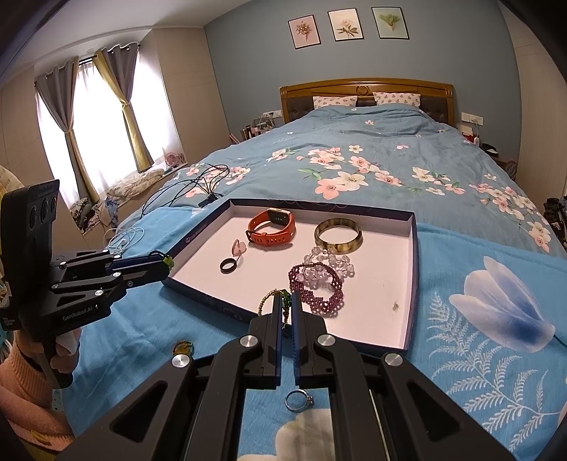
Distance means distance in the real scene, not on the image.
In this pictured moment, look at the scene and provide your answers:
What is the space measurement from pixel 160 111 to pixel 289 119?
1542 millimetres

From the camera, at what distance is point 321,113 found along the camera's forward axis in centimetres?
164.7

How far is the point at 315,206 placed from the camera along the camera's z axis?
304 millimetres

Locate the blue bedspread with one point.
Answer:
[461,372]

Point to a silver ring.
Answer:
(299,400)

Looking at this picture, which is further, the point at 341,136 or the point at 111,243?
the point at 341,136

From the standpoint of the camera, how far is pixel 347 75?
1.607m

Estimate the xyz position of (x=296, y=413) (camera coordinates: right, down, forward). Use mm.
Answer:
(8, 124, 126)

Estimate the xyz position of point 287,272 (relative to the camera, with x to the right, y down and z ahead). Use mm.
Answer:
(3, 31, 246)

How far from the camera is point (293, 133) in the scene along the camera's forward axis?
1344 mm

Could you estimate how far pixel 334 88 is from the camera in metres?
1.686

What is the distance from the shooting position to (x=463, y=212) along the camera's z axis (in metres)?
0.393

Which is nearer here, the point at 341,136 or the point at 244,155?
the point at 341,136

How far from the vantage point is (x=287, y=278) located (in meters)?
0.239

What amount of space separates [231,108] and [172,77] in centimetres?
95.4

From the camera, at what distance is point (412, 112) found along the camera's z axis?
1.272 m

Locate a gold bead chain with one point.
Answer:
(264,301)

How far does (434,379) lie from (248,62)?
2.958 m

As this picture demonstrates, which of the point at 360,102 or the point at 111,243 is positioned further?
the point at 360,102

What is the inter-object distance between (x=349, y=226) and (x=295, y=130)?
1392mm
